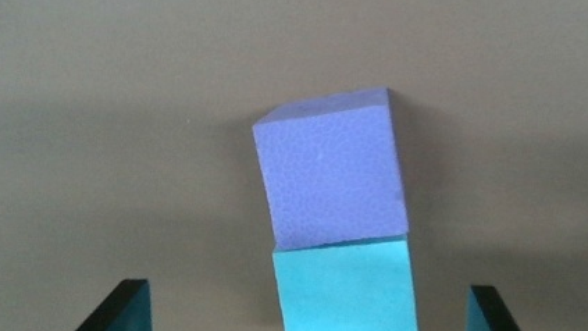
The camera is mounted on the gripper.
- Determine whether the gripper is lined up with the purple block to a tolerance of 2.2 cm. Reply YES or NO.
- NO
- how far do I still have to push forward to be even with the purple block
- 7.4 cm
